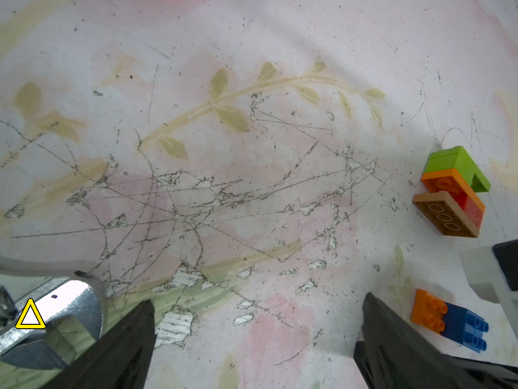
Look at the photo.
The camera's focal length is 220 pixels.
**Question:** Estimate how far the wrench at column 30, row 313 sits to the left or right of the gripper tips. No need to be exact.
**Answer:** left: 11 cm

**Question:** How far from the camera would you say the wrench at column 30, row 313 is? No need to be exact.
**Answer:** 11 cm

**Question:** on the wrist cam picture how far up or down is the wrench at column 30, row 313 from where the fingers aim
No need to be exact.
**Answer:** down: 1 cm

